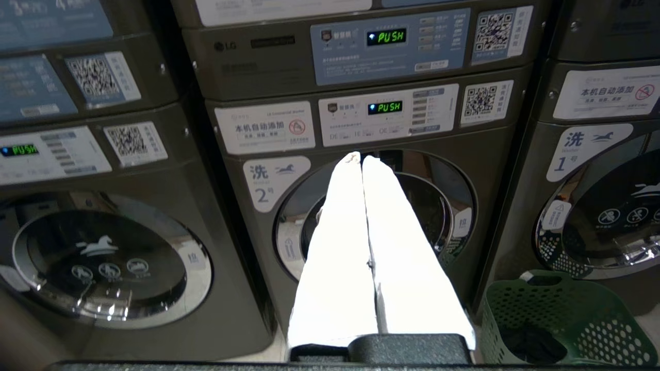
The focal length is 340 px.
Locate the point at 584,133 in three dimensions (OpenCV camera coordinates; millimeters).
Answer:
(559, -123, 740)

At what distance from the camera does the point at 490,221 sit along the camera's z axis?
3.310ft

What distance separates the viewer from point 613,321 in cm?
100.3

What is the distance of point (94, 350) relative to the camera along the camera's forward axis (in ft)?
3.763

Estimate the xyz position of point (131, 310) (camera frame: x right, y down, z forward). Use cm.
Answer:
(-60.5, 37.0, 101.9)

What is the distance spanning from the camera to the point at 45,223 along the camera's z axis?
0.802 m

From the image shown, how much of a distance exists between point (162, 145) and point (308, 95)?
32.3 centimetres

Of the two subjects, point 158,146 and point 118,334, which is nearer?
point 158,146

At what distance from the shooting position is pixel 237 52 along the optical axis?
0.591 m

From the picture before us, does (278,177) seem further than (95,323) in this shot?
No

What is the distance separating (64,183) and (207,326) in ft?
2.055

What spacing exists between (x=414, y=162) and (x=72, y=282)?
0.980m

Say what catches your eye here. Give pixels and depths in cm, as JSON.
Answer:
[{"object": "green laundry basket", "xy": [593, 309], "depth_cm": 107.0}]

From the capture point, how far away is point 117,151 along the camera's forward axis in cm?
69.1

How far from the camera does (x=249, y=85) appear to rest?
62.9cm

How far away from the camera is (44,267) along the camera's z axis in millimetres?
898

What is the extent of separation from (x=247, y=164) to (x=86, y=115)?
31.0cm

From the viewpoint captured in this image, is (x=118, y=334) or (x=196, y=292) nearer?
(x=196, y=292)
